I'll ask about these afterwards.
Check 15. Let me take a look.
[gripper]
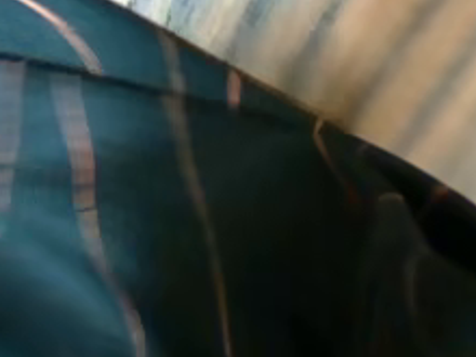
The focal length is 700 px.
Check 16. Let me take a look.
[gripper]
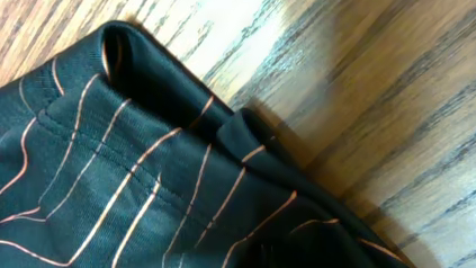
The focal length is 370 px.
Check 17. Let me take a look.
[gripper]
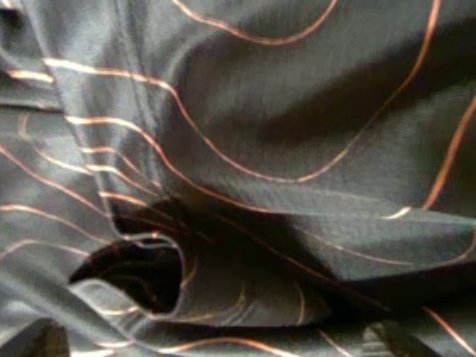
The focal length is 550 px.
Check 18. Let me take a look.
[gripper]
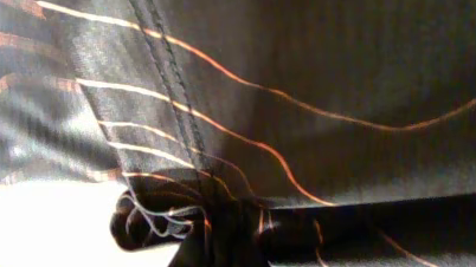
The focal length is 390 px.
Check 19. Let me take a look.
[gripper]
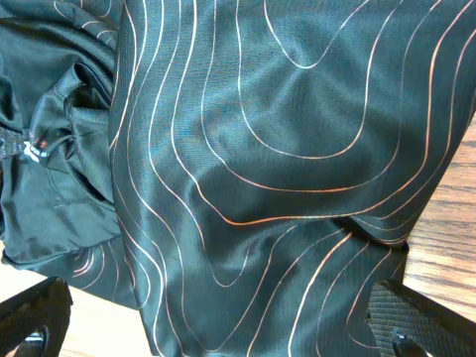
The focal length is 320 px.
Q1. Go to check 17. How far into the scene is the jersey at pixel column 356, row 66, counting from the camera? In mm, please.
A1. Around 101 millimeters.

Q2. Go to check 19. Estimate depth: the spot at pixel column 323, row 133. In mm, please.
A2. The depth is 134 millimeters.

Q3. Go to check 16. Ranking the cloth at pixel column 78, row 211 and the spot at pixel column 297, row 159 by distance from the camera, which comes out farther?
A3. It would be the cloth at pixel column 78, row 211.

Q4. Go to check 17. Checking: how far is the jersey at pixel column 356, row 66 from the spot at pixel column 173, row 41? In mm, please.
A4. That's roughly 36 millimeters.

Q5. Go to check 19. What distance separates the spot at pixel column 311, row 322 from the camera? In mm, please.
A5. Looks like 165 millimeters.

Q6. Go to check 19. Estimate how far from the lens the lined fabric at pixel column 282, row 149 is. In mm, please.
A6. Looks like 140 millimeters.

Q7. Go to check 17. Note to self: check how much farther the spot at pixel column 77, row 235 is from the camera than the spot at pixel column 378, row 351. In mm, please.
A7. About 78 millimeters.

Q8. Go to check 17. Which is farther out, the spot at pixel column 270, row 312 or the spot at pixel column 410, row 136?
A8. It's the spot at pixel column 270, row 312.

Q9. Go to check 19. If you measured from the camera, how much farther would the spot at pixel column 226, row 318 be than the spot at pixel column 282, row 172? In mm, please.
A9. The spot at pixel column 226, row 318 is farther by 40 millimeters.

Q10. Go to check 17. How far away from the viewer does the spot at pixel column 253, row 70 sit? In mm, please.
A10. Depth: 108 millimeters.

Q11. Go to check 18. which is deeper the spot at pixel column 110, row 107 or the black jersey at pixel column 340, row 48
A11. The spot at pixel column 110, row 107, by depth.

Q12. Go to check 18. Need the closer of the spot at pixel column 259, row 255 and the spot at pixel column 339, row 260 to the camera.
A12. The spot at pixel column 259, row 255 is nearer.

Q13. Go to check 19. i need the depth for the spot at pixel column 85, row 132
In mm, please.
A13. Depth: 201 millimeters.

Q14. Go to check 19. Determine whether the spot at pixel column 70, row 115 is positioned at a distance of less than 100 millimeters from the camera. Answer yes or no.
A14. no

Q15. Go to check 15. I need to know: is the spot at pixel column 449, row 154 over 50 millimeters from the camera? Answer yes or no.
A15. yes

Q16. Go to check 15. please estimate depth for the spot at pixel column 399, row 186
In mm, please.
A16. That's 103 millimeters.

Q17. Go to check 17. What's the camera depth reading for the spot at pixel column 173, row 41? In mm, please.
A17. It's 109 millimeters away.

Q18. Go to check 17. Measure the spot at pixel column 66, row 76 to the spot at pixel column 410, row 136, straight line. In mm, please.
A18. About 72 millimeters apart.

